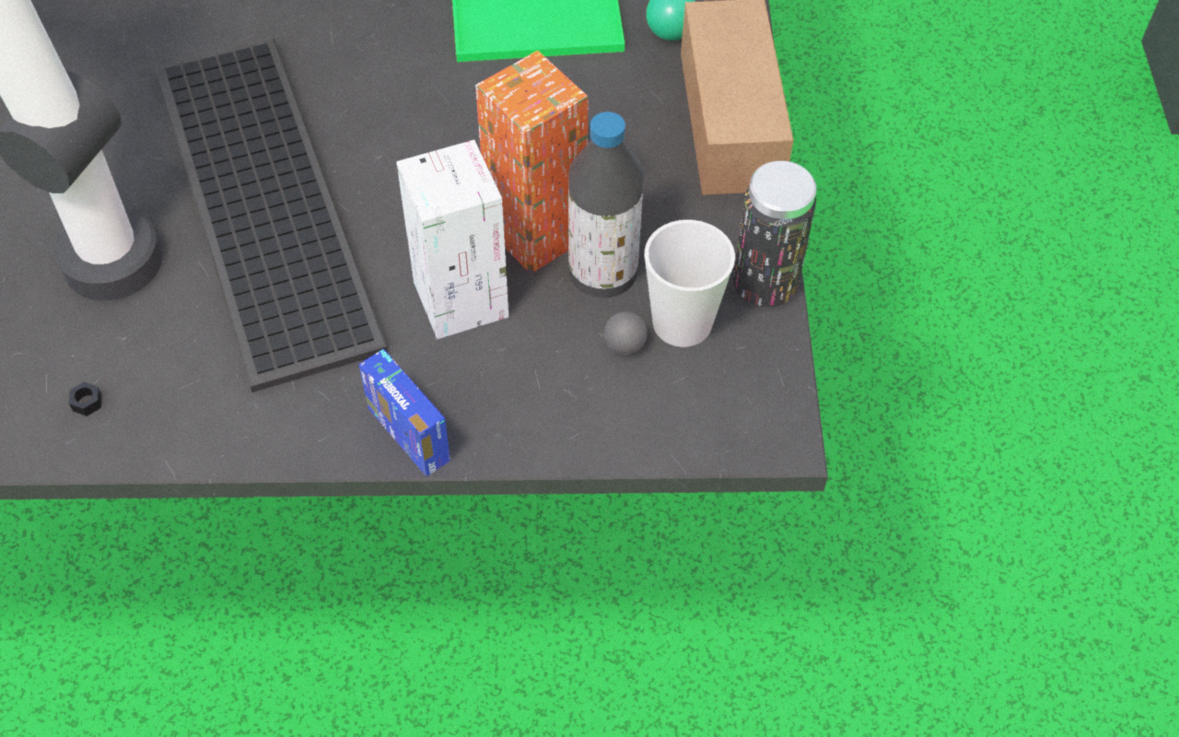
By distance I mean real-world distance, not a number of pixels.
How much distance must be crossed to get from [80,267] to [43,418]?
0.497 ft

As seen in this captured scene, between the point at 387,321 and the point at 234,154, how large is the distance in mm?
260

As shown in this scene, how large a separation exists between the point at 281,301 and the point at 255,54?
13.20 inches

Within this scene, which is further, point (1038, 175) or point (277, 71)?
point (1038, 175)

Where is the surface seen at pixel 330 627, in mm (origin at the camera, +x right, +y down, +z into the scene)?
(-346, 346, 1969)

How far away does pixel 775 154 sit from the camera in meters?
1.459

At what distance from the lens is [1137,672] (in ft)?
6.387

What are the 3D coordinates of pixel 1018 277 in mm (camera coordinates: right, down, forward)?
(671, -142, 2311)

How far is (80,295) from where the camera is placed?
1.418m

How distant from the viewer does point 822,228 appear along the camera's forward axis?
7.753 ft

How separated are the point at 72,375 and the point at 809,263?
4.173ft

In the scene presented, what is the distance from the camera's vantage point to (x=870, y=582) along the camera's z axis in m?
2.015

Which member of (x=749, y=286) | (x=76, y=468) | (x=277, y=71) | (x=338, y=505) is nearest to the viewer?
(x=76, y=468)

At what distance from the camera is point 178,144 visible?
4.977ft

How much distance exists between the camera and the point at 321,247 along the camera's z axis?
144.1 cm

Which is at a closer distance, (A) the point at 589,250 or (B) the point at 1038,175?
(A) the point at 589,250

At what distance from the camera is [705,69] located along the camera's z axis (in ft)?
4.908
